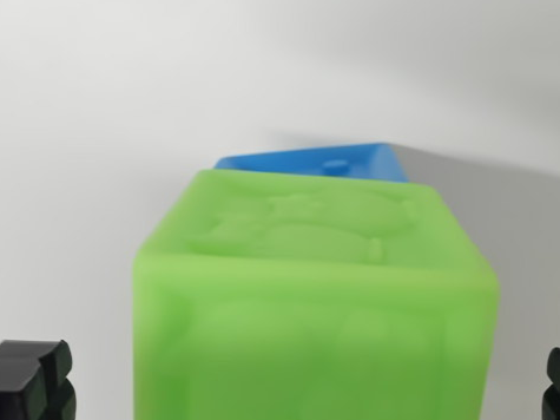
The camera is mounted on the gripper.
Weighing the spot at column 547, row 270 against the spot at column 105, row 419 for camera distance, the nearer is the spot at column 547, row 270.
The estimated depth of the spot at column 469, row 214 from the camera is 18.3 centimeters.
As for the spot at column 113, row 231 and the spot at column 303, row 329, the farther away is the spot at column 113, row 231.
Judging by eye, the spot at column 527, row 85 is 17.0 centimeters from the camera.
In the real scene, the spot at column 105, row 419 and the spot at column 527, row 85 are separated by 17.8 centimeters, point to point.
Along the camera's viewing axis, the spot at column 516, row 369 is 19.8 centimeters out.
